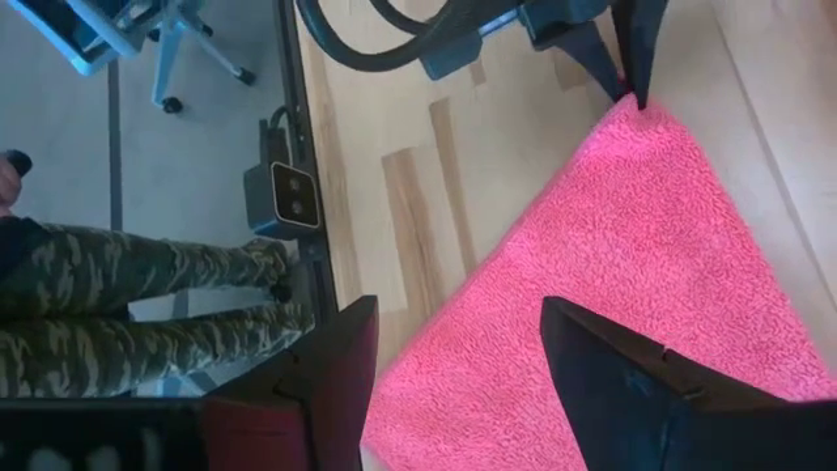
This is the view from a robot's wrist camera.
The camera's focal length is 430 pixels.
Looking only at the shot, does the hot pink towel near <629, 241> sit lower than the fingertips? no
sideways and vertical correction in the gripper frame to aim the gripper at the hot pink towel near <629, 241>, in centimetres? right 10.8 centimetres and down 3.0 centimetres
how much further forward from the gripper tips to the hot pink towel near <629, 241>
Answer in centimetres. 12.8 centimetres
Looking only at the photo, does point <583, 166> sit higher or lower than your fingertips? higher
